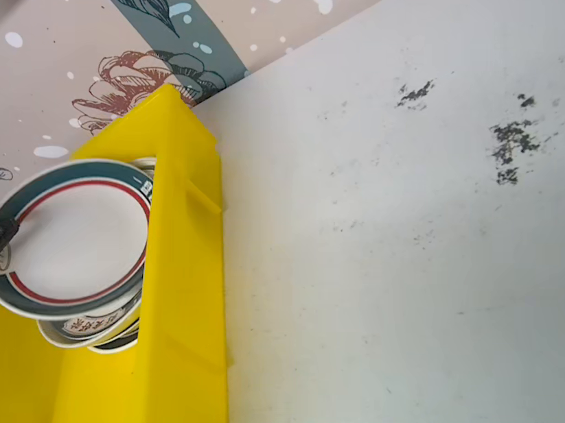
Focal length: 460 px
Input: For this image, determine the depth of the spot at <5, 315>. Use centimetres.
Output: Approx. 41.1 centimeters.
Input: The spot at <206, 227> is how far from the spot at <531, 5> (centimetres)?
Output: Approx. 29.2 centimeters.
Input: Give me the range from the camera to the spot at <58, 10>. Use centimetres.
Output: Approx. 52.2 centimeters.
